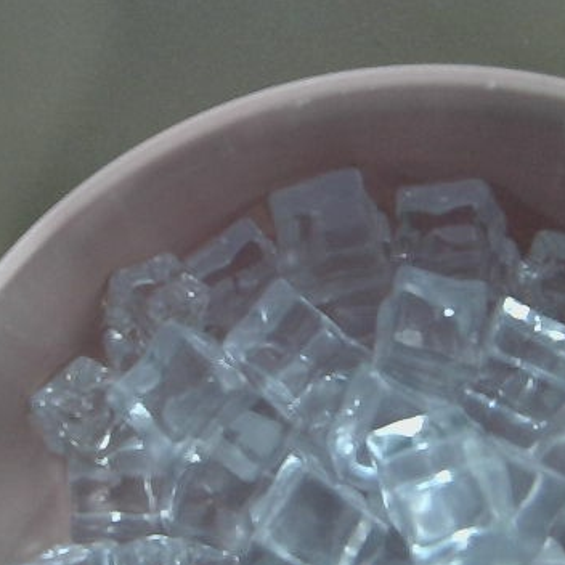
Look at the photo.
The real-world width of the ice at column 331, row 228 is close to 2.6cm.
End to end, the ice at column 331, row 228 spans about 3.7cm.
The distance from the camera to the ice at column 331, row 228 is 17.6cm.
